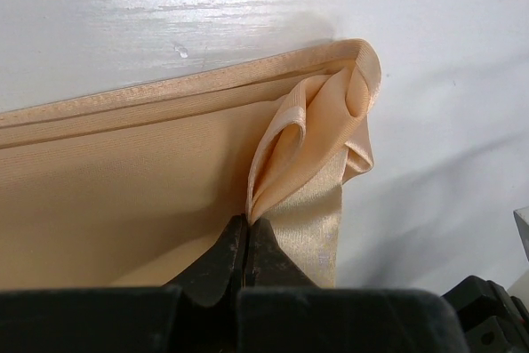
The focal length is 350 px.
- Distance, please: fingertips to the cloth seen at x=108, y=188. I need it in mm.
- The cloth seen at x=108, y=188 is 58 millimeters away.
